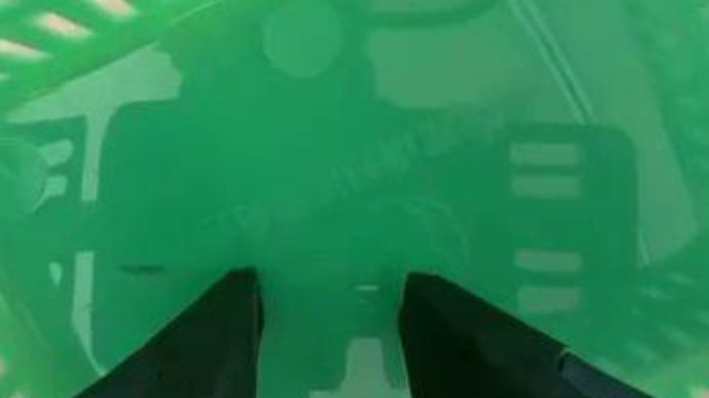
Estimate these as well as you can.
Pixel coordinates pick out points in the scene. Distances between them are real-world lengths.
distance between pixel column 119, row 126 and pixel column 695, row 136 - 9.8 centimetres
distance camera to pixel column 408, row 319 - 10.6 centimetres
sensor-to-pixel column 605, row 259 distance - 12.2 centimetres
